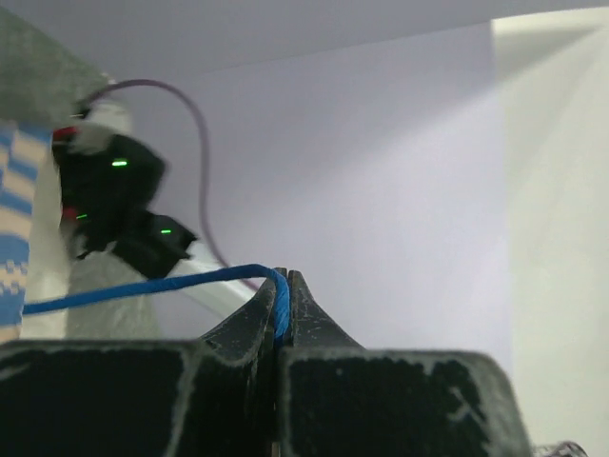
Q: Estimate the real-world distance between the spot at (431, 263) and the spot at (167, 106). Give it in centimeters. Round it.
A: 73
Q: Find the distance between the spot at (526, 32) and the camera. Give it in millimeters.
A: 817
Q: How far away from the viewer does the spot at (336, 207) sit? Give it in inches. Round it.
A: 34
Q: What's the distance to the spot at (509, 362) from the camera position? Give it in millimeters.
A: 882
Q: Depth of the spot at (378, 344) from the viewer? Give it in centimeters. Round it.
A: 90
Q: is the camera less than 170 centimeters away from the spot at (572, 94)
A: Yes
